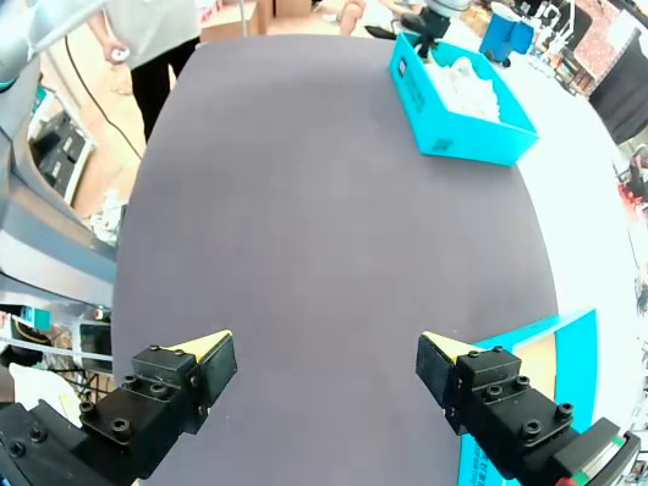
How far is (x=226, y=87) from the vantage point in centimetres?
56.6

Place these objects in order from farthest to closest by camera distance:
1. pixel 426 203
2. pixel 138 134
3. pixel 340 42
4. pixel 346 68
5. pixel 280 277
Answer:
pixel 138 134 → pixel 340 42 → pixel 346 68 → pixel 426 203 → pixel 280 277

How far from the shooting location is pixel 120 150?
4.554ft

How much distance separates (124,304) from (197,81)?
2.046 feet

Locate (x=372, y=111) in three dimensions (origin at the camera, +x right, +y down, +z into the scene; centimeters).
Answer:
(11.6, -31.7, 55.7)

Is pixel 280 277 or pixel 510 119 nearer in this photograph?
pixel 280 277

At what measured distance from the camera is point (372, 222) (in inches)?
17.96

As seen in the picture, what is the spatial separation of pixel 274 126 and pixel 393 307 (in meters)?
0.442

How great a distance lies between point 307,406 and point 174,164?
1.760 feet

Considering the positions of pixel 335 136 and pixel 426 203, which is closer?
pixel 426 203

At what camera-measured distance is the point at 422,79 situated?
1.492ft

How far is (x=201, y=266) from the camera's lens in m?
0.407

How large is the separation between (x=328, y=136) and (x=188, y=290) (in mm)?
411

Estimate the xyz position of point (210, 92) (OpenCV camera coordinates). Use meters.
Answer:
(-0.305, -0.404, 0.557)

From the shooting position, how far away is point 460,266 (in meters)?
0.440

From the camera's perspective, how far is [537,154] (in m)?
0.597

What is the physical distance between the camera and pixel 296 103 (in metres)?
0.551

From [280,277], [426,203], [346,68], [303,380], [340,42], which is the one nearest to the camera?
[303,380]

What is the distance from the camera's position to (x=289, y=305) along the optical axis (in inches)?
15.68

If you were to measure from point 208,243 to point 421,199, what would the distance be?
410 millimetres

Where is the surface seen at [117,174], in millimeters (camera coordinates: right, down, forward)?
(-1443, -482, 1328)

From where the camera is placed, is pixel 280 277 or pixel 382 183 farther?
pixel 382 183

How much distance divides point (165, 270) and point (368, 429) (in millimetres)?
442
